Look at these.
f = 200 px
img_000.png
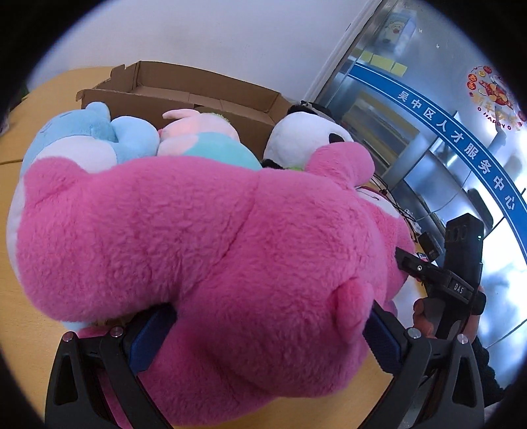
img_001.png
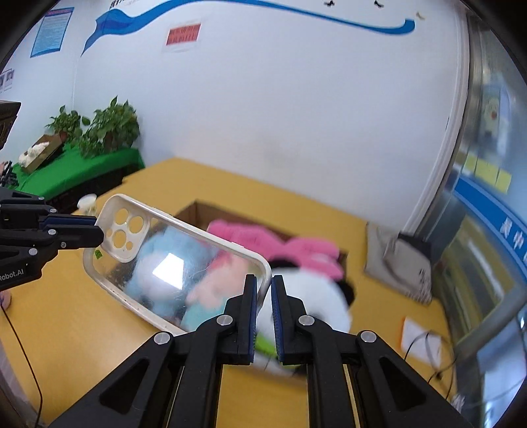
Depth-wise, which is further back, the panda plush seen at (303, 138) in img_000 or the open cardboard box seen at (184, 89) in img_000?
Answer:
open cardboard box
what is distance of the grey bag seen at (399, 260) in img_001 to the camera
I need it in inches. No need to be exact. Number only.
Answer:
22
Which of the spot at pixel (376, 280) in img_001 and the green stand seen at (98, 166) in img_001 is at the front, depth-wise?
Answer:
spot at pixel (376, 280) in img_001
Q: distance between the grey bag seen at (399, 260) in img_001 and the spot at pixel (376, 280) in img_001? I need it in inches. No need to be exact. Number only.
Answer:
4
